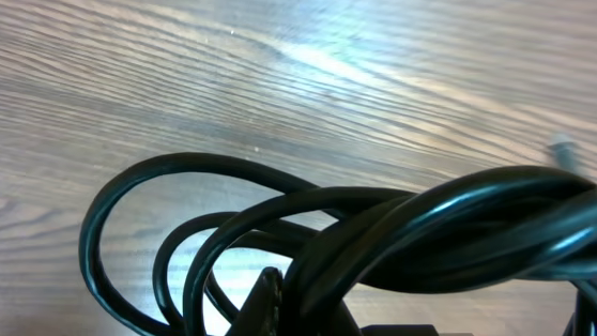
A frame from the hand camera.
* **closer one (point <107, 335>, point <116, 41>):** point <116, 41>
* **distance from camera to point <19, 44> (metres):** 0.24
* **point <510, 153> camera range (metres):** 0.30
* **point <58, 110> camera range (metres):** 0.25
